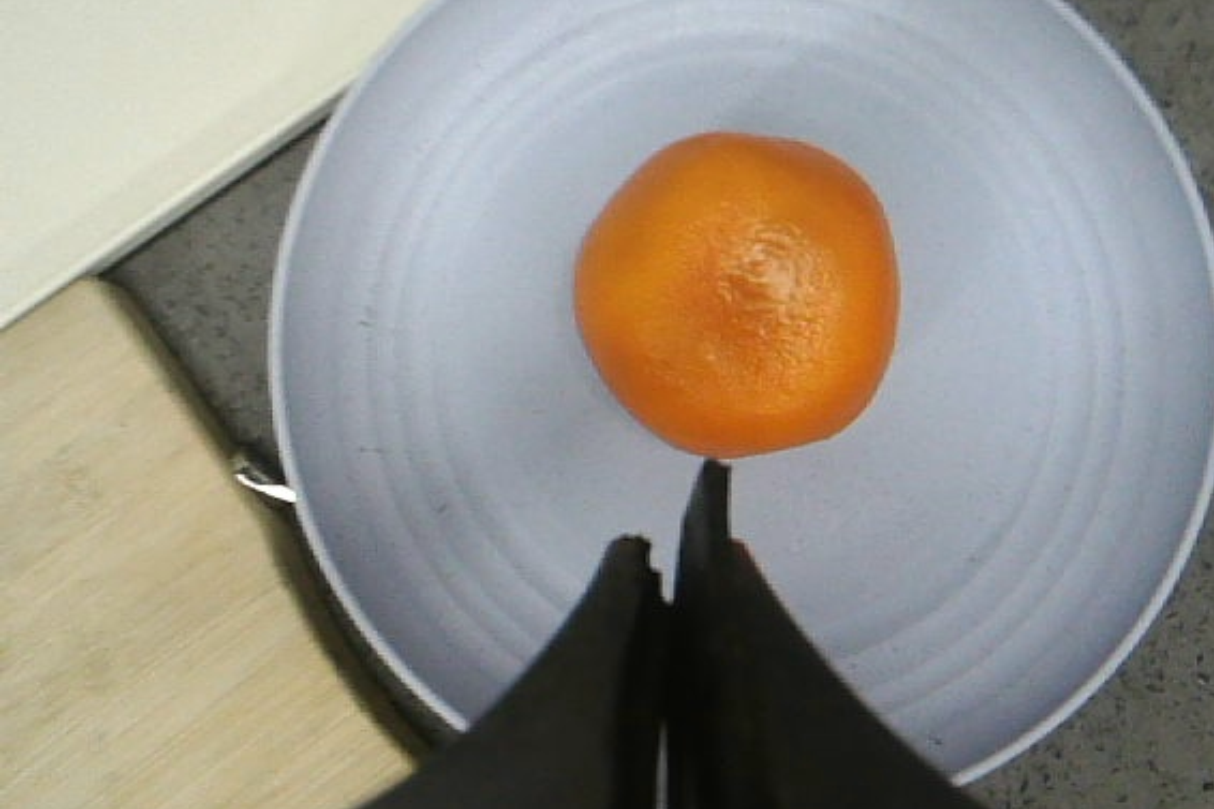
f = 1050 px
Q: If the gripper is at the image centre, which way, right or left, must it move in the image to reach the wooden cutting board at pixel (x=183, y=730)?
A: left
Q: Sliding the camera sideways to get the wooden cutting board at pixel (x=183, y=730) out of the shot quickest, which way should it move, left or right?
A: right
